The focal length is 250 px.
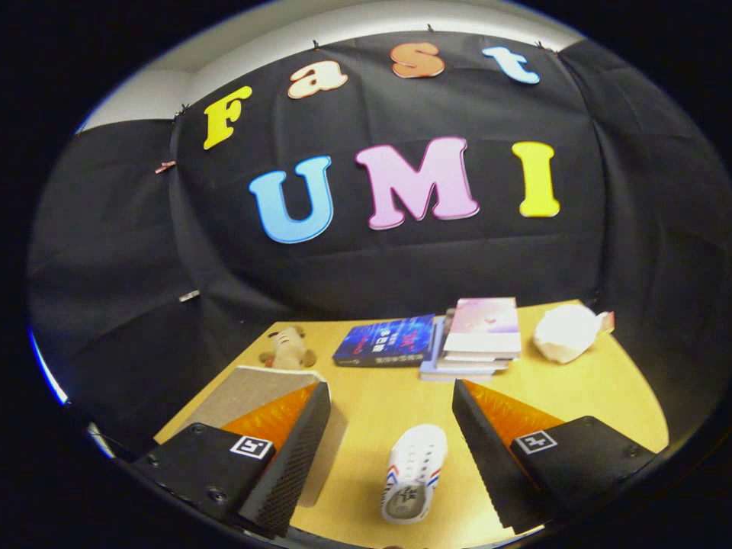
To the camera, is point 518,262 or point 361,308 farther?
point 361,308

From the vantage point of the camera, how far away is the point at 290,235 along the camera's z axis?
2.927 ft

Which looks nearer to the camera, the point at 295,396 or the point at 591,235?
the point at 295,396

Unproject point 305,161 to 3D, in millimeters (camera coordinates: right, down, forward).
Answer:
(-223, -458, 786)

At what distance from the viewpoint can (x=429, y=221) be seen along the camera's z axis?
0.770m

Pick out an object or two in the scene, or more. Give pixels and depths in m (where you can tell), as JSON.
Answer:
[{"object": "wooden table", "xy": [371, 404], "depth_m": 0.472}, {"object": "blue book", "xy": [386, 341], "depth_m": 0.615}, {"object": "small plush toy", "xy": [287, 347], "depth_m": 0.665}, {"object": "small white shoe", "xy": [413, 473]}, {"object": "flat grey-brown storage box", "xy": [249, 389], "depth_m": 0.370}]

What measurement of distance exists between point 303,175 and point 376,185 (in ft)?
0.873

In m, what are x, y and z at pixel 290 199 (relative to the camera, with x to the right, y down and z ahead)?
(-0.280, -0.312, 0.846)

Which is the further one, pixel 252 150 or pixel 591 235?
pixel 252 150

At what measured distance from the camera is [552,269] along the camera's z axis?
721 millimetres

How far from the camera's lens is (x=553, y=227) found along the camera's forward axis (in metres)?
0.675

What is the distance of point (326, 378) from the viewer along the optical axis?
1.947 ft

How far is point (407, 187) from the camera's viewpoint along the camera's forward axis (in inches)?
29.46

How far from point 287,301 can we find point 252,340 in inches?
14.07

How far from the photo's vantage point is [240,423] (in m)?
0.086

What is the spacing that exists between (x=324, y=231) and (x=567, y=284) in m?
0.937

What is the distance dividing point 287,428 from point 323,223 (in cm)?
81.8

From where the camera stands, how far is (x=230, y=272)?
3.423 ft
